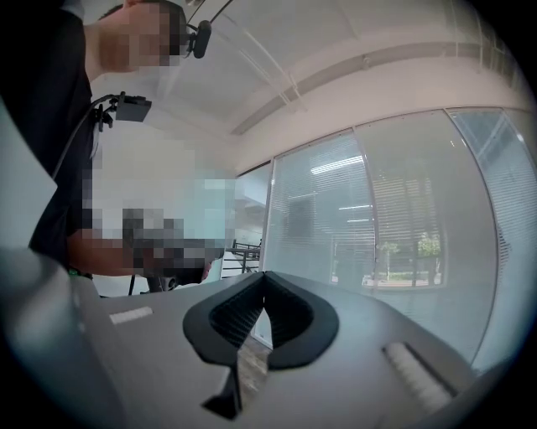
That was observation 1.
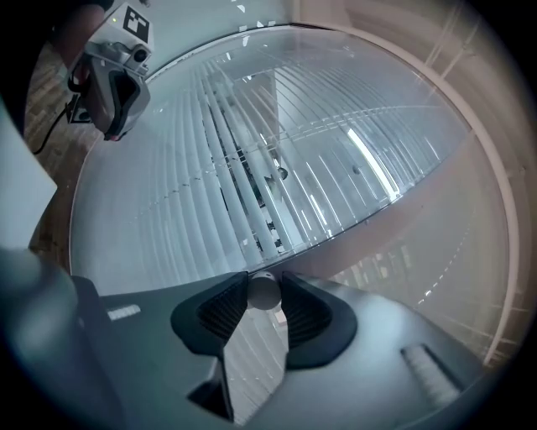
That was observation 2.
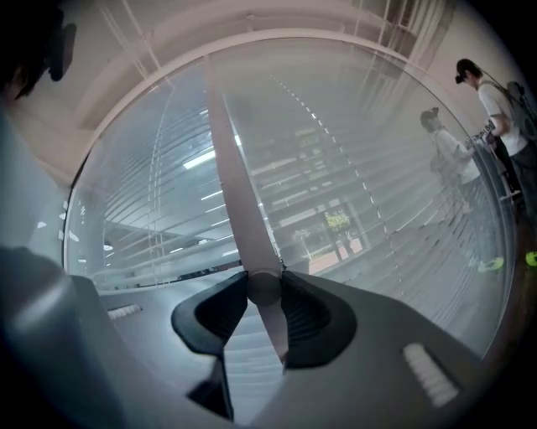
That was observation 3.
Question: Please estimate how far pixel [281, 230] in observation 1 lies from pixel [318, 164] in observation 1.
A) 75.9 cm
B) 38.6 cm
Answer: A

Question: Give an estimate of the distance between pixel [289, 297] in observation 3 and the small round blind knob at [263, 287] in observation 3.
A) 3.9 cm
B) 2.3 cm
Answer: B

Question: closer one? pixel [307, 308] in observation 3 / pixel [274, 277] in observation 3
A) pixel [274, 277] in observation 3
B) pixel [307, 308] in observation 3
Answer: B

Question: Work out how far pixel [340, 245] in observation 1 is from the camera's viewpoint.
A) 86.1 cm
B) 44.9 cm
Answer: A

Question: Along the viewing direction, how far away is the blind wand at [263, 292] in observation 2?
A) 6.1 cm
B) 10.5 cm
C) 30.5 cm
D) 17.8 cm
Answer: B

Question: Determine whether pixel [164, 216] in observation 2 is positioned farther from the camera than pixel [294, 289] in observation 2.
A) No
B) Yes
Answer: B

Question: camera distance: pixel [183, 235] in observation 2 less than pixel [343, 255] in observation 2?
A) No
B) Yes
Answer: A

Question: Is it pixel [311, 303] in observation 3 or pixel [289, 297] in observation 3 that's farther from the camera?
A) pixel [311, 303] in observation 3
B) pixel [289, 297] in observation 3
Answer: B

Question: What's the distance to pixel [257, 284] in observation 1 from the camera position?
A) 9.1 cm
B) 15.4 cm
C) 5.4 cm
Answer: A

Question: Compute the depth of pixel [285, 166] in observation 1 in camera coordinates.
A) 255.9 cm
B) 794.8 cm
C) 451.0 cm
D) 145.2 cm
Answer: D

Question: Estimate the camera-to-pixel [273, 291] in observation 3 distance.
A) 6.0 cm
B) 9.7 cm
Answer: B

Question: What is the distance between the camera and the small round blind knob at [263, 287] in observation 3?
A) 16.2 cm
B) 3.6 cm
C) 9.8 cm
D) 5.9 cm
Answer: C

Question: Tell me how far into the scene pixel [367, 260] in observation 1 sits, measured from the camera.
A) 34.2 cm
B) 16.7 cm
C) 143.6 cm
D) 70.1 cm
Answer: D

